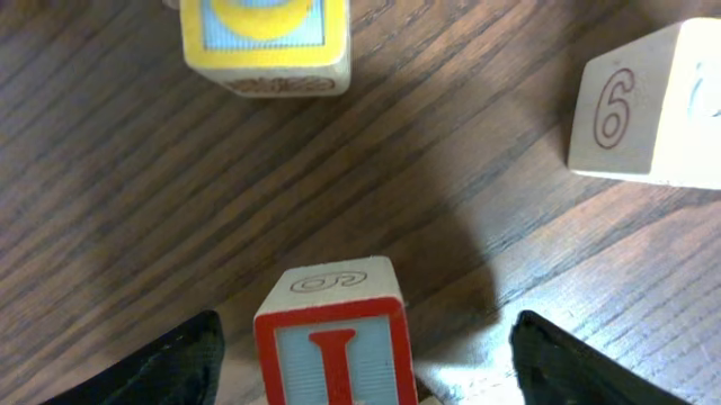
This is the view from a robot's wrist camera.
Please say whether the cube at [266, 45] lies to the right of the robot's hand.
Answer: no
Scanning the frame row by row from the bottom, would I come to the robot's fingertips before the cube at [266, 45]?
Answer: Yes.
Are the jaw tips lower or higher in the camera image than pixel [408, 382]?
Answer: In the camera image, the jaw tips appear higher than pixel [408, 382].
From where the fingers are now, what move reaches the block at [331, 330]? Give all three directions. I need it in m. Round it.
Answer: Head 0.01 m left, 0.02 m up and 0.02 m back.
